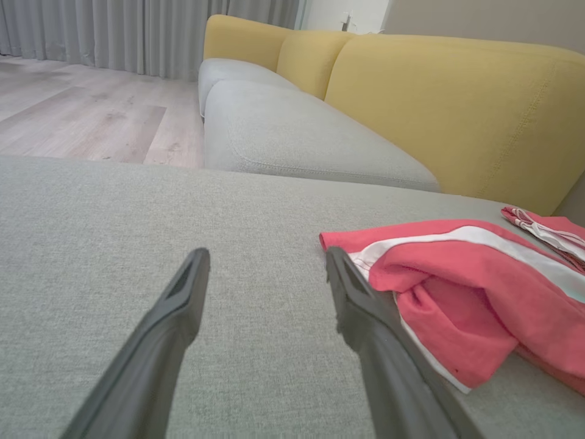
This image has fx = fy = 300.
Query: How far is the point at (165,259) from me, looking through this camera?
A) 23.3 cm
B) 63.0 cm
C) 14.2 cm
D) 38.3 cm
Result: A
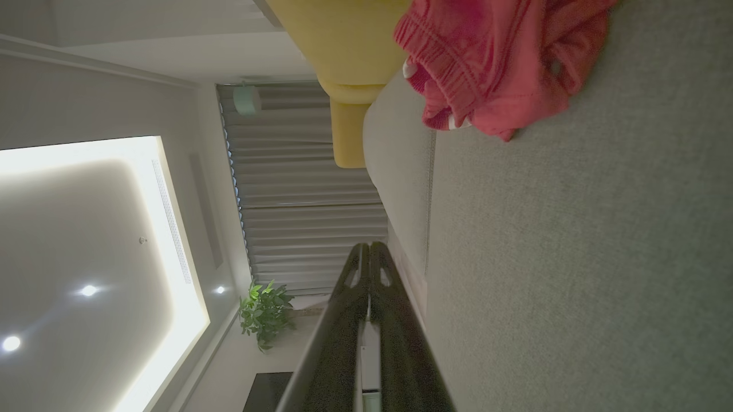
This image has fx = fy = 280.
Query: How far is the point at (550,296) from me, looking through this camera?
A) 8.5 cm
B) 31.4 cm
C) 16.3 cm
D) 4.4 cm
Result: C
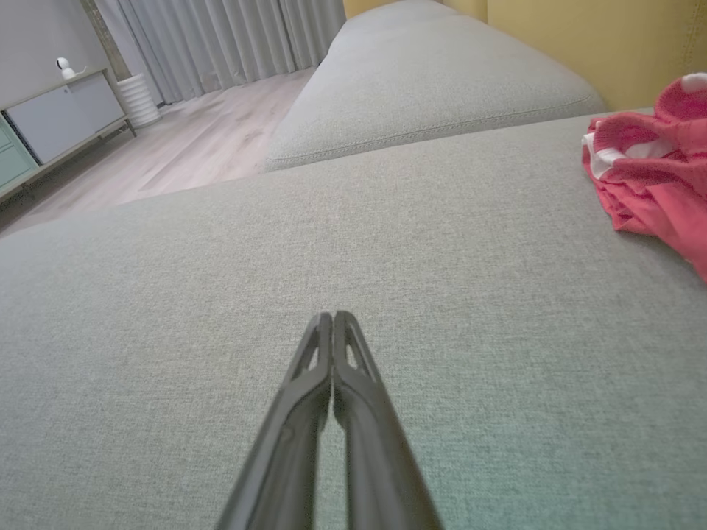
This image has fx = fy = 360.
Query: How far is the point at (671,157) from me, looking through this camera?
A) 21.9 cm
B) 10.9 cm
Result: A
